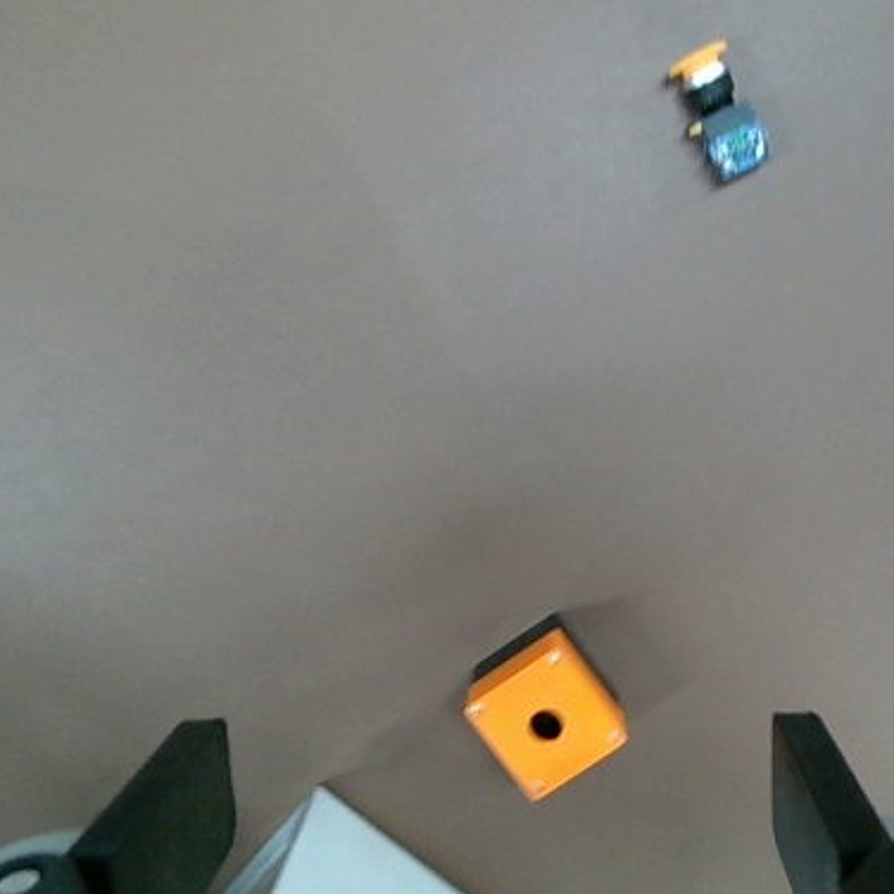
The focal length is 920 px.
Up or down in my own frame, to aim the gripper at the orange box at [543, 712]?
Down.
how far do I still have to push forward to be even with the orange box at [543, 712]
Approximately 41 centimetres.
